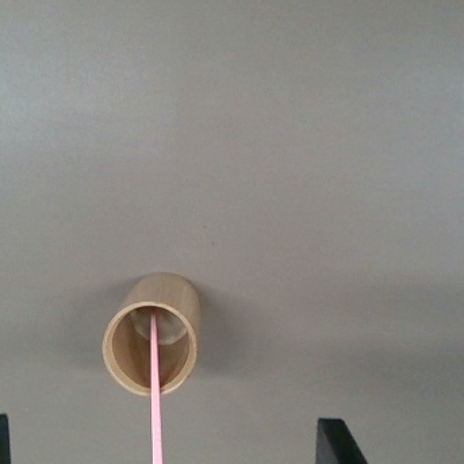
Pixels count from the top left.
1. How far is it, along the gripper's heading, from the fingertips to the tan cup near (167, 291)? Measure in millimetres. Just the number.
313
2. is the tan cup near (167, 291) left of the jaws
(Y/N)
Y
